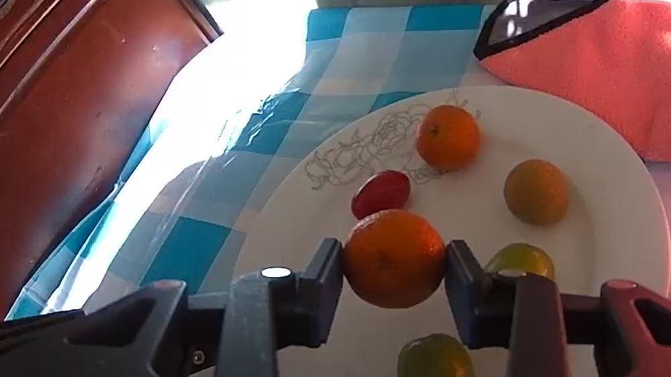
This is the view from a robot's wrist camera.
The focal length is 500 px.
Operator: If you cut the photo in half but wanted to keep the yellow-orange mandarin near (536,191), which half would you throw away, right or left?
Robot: left
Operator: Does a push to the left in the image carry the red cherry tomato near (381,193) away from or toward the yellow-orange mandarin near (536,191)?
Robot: away from
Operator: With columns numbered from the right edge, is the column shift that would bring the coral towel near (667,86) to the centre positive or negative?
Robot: positive
